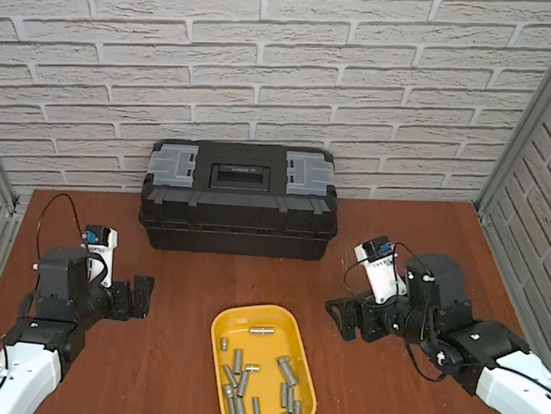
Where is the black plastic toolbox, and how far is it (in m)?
(207, 198), 1.006 m
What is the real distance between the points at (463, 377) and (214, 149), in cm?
71.3
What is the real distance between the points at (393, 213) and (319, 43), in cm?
46.3
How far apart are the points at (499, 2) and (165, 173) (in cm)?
69.6
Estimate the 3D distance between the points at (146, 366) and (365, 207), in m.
0.657
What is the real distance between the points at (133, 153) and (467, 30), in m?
0.729
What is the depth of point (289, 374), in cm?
93.4
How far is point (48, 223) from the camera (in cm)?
119.2
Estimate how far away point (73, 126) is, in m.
1.112
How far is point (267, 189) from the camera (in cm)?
100.8
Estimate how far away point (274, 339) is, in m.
0.988
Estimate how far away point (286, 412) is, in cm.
89.0
